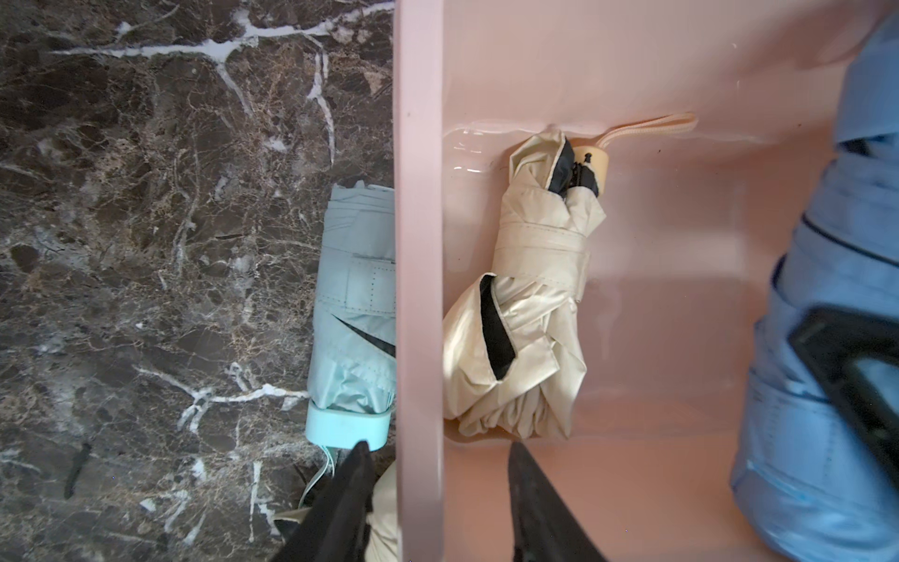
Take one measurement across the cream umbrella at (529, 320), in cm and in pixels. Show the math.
Actual size ≈ 17.7 cm
Edge pixels: (484, 432), (605, 134)
Apparent size = √((605 − 484)² + (432 − 134)²) = 322 px
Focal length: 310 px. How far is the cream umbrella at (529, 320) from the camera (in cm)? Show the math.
Depth = focal length × actual size / apparent size = 310 × 17.7 / 322 = 17.0 cm
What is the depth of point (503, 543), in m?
0.122
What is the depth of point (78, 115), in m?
0.205
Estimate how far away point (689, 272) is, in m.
0.240
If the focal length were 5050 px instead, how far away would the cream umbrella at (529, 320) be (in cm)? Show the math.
Depth = focal length × actual size / apparent size = 5050 × 17.7 / 322 = 277.6 cm
